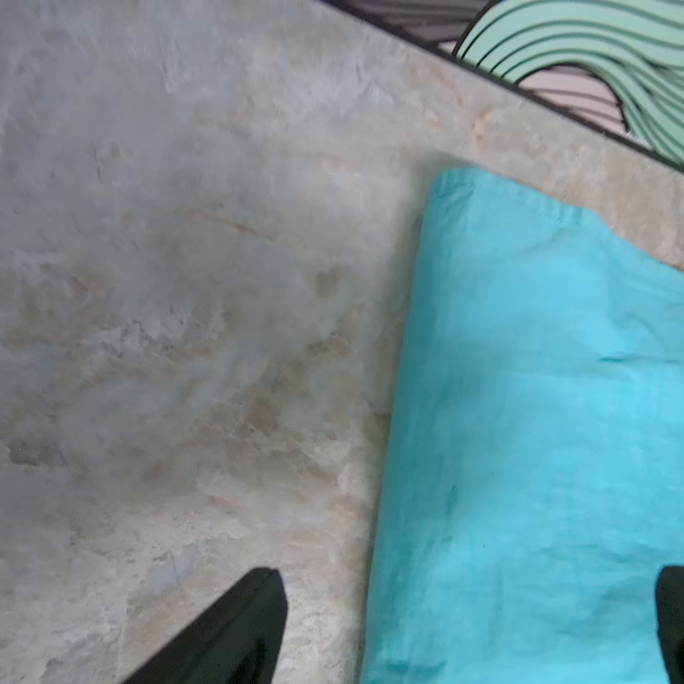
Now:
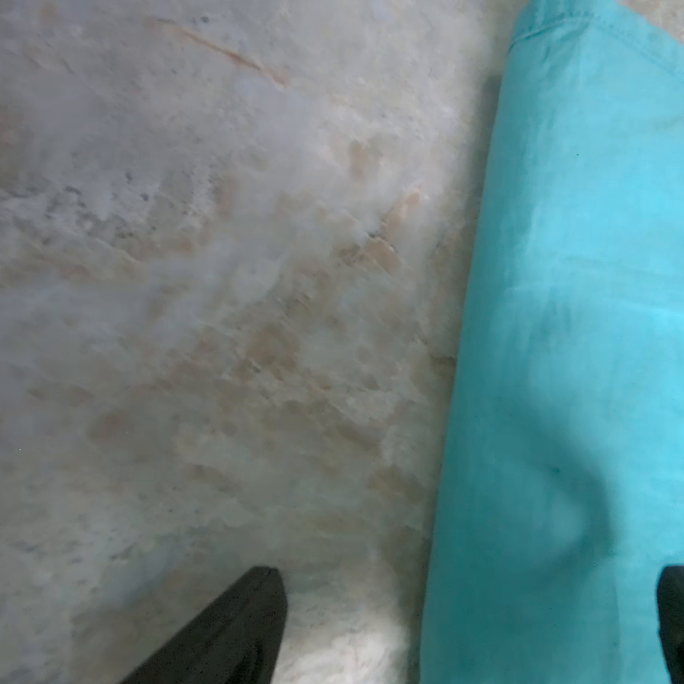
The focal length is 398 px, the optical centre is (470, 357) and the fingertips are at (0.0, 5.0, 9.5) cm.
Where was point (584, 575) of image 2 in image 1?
[477, 565]
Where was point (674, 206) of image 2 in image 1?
[538, 303]
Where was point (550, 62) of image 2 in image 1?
[449, 216]
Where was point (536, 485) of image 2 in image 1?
[440, 502]
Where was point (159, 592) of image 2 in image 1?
[184, 583]
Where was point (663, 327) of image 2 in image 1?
[532, 386]
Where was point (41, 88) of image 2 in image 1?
[120, 261]
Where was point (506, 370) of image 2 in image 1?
[420, 423]
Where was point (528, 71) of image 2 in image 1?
[436, 221]
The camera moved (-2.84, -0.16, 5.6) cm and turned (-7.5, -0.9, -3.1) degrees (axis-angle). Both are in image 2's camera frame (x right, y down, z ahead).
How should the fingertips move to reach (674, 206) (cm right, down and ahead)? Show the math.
Same point in image 1: (538, 303)
Lens distortion: small
Without the rotation = (538, 303) rotated by (7.5, 0.9, 3.1) degrees = (551, 253)
Disparity in x = 551 - 674 = -123 px
Pixels from centre = 551 - 470 = 81 px
Depth = (focal length * move right - pixels from centre * move ahead) / disparity = (398 * (-2.84) - 81 * 5.6) / (-123) = (-1130.32 - 453.6) / (-123) = -1583.92 / (-123) = 12.9 cm
Right of the camera ≈ 6.7 cm
Down from the camera ≈ -4.6 cm
From the fingertips = (right, down, depth) - fingertips = (6.7, -4.6, 12.9) - (0.0, 5.0, 9.5) = (6.7, -9.6, 3.4) cm
Between the fingers? no
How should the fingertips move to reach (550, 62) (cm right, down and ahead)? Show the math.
Same point in image 1: (449, 216)
Lens distortion: small
Without the rotation = (449, 216) rotated by (7.5, 0.9, 3.1) degrees = (464, 153)
Disparity in y = 153 - 62 = 91 px
Pixels from centre = 153 - 357 = -204 px
Depth = (focal length * move down - pixels from centre * move ahead) / disparity = (398 * (-0.16) - (-204) * 5.6) / 91 = (-63.68 - (-1142.4)) / 91 = 1078.72 / 91 = 11.9 cm
Right of the camera ≈ 2.4 cm
Down from the camera ≈ -8.3 cm
From the fingertips = (right, down, depth) - fingertips = (2.4, -8.3, 11.9) - (0.0, 5.0, 9.5) = (2.4, -13.3, 2.4) cm
Between the fingers? no
